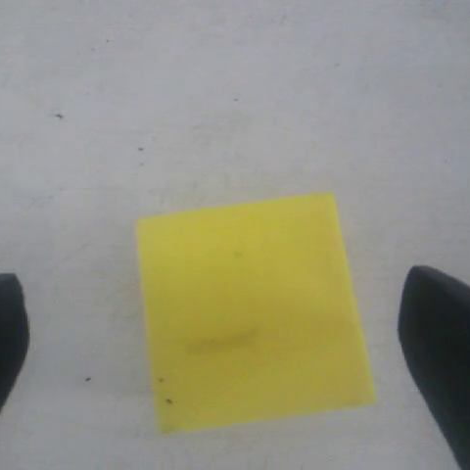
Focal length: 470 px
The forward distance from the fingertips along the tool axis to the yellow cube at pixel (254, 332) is 14 millimeters.
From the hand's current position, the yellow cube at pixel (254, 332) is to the right.
